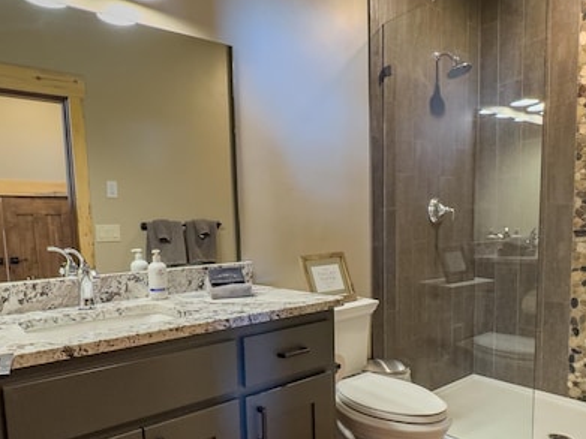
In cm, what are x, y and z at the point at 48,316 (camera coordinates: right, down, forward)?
(-79, 31, 135)

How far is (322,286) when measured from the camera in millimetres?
2220

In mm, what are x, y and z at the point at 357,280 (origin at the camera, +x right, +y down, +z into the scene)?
(345, 346, 2442)

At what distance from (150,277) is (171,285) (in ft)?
0.49

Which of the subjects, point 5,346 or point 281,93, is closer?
point 5,346

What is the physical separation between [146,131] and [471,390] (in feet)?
7.96

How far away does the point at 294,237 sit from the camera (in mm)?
2180

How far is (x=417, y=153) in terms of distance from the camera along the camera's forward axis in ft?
9.02

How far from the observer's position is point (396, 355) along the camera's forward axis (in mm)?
2566

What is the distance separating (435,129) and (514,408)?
1.68m

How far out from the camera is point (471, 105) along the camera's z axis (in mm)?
2964

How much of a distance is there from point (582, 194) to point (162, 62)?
7.69 ft

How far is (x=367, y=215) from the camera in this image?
99.2 inches

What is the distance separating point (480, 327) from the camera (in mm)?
2898

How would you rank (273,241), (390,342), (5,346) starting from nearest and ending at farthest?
(5,346) → (273,241) → (390,342)

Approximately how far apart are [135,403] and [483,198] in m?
2.52

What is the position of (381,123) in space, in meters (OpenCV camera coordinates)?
(0.48, -0.51, 2.58)

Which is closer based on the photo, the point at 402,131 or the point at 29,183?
the point at 29,183

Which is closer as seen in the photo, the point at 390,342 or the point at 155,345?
the point at 155,345

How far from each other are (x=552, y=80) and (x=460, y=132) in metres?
0.54

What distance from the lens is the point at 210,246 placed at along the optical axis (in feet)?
6.25

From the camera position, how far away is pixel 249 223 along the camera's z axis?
203cm

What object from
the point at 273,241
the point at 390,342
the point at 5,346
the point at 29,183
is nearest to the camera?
the point at 5,346
